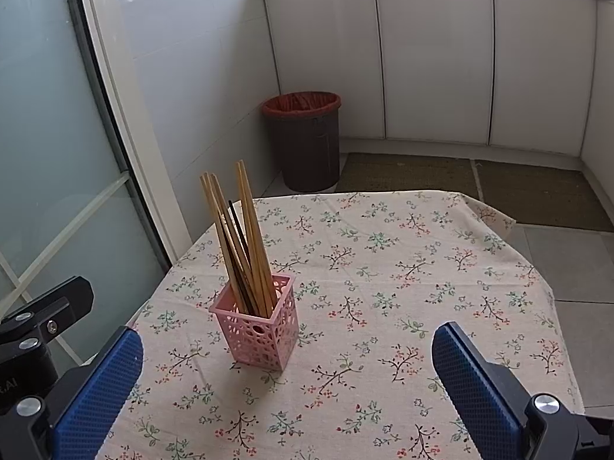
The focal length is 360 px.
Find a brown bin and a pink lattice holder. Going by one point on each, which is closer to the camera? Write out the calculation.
Brown bin: pixel (302, 121), depth ≈ 107.5 cm
Pink lattice holder: pixel (257, 341), depth ≈ 39.9 cm
Comparison: 39.9 < 107.5
Closer to the camera: pink lattice holder
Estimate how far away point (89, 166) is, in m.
0.463
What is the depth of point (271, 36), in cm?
120.4
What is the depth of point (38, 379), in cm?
9.5
